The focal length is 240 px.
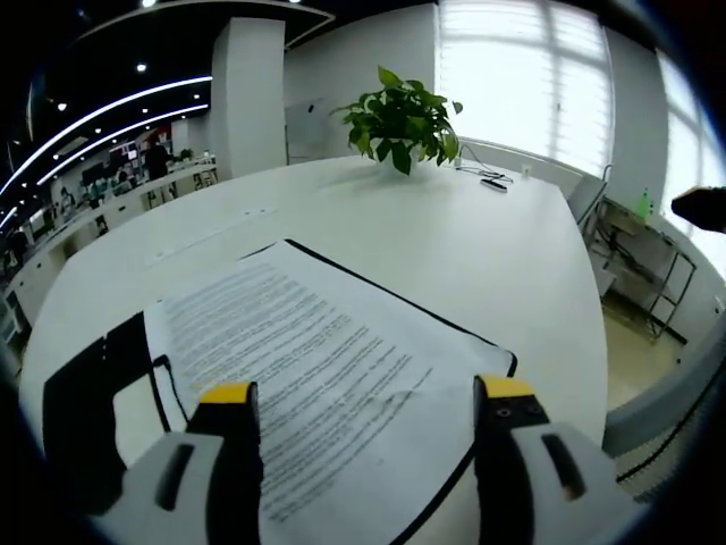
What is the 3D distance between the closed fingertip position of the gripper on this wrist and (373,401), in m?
0.023

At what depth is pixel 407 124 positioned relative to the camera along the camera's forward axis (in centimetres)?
52.3

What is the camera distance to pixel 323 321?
187 millimetres

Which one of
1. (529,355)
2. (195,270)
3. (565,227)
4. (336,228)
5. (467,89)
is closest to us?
(529,355)

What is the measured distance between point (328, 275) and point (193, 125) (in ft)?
23.429

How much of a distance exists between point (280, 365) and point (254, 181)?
0.796 m

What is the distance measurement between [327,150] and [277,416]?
10.791 ft

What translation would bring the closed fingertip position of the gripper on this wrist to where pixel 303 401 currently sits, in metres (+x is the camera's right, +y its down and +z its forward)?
(-0.042, 0.020, 0.012)

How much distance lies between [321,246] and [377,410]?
233 millimetres

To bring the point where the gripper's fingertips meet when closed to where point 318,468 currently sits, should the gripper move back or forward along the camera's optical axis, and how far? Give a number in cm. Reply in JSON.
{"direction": "back", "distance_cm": 2.4}

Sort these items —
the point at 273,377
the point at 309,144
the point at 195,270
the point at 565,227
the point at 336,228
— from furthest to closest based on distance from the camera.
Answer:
the point at 309,144, the point at 565,227, the point at 336,228, the point at 195,270, the point at 273,377

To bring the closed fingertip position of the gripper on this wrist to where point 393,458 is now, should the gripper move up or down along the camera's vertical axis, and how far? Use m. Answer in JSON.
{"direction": "down", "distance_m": 0.039}

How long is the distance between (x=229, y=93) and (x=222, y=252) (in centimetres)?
260.8

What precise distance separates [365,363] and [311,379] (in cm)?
3.8

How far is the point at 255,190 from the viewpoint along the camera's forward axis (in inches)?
24.69

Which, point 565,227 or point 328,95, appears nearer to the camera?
point 565,227

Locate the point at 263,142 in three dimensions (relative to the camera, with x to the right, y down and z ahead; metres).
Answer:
(-1.189, -1.512, 2.308)

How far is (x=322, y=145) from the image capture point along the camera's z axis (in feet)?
9.484

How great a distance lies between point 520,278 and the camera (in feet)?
0.842

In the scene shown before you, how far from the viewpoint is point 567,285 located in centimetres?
24.3

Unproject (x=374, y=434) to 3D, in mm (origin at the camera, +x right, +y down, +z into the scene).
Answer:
(5, 89, 110)

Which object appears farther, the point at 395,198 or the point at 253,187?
the point at 253,187

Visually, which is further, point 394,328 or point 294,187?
point 294,187

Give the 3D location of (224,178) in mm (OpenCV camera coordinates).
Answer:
(-1683, -1111, 2323)

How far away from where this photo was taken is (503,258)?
0.298 metres

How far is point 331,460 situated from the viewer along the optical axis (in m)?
0.096

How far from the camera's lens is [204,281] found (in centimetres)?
23.0
